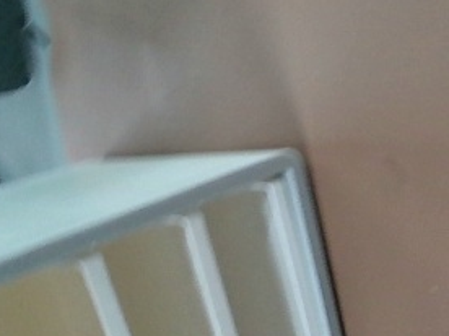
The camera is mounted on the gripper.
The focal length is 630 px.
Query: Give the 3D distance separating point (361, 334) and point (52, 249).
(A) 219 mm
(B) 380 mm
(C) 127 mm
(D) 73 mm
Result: (A)
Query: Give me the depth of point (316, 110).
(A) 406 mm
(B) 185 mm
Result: (A)
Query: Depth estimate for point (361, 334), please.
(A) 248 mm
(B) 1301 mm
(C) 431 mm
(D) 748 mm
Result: (C)
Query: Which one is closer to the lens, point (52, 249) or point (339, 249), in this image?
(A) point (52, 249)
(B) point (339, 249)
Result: (A)
